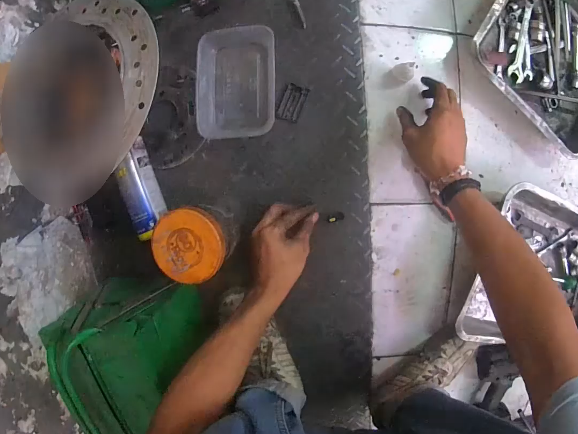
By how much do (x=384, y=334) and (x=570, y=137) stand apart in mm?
528

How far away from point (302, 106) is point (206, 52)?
0.190 metres

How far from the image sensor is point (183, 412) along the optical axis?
321 millimetres

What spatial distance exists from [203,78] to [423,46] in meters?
0.361

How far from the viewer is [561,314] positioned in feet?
0.709

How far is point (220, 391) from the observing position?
0.362 metres

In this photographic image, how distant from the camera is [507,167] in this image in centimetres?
48.0

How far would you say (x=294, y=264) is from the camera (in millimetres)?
480

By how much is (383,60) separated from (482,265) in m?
0.347

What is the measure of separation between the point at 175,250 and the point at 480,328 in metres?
0.512

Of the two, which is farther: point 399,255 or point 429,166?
point 399,255

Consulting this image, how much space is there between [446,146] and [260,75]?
11.94 inches

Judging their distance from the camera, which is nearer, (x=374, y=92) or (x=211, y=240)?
(x=211, y=240)

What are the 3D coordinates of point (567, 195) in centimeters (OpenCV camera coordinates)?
(53.5, -5.7, 47.4)

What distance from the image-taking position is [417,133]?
40.7 centimetres

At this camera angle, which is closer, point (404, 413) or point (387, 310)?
point (404, 413)

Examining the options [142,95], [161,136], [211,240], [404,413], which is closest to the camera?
[142,95]

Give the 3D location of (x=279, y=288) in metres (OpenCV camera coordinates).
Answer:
(-0.014, 0.103, 0.473)

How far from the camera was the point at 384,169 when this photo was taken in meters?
0.511

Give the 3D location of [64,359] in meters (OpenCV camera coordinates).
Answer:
(-0.297, 0.170, 0.323)

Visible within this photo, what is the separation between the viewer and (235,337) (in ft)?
1.342

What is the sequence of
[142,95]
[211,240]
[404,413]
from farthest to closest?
[404,413]
[211,240]
[142,95]

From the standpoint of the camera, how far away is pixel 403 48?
464mm
